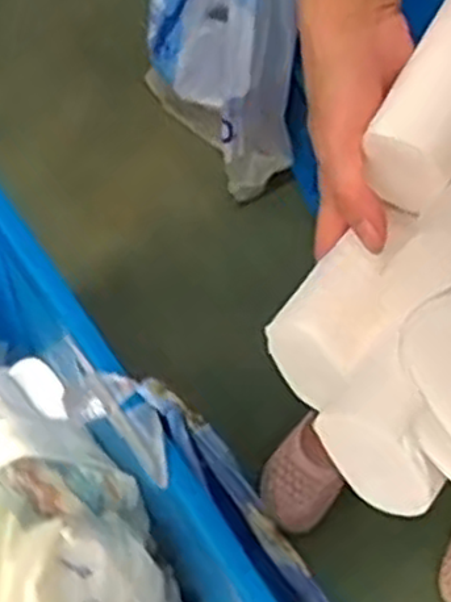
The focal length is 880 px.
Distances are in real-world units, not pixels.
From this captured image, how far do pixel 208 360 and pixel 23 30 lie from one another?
724 millimetres

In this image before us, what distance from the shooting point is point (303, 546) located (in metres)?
1.097

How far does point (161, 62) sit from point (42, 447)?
0.728 metres

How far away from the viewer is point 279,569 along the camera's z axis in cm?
88.4

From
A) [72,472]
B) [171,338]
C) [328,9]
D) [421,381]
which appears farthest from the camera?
[171,338]

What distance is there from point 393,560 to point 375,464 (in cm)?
73.5

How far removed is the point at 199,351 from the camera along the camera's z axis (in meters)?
1.270

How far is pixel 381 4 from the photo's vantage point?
44.2 centimetres

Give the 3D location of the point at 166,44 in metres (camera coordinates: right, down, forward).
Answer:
(-0.088, -0.371, 1.325)

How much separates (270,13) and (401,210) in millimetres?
747

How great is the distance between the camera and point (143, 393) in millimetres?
674

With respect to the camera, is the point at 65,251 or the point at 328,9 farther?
the point at 65,251

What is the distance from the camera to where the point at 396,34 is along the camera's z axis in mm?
453

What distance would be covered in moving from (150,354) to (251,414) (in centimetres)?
16.9

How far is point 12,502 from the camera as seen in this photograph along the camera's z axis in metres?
0.649

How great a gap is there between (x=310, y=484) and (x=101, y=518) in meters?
0.443

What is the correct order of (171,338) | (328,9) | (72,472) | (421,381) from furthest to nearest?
(171,338) > (72,472) > (328,9) > (421,381)

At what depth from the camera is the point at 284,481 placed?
108.4 centimetres

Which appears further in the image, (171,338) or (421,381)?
(171,338)

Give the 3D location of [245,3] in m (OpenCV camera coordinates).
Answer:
(0.023, -0.369, 1.150)

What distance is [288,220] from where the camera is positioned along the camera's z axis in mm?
1327

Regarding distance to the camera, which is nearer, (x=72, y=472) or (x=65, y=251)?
(x=72, y=472)

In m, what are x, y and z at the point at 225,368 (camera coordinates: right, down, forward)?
(0.000, 0.099, 1.265)
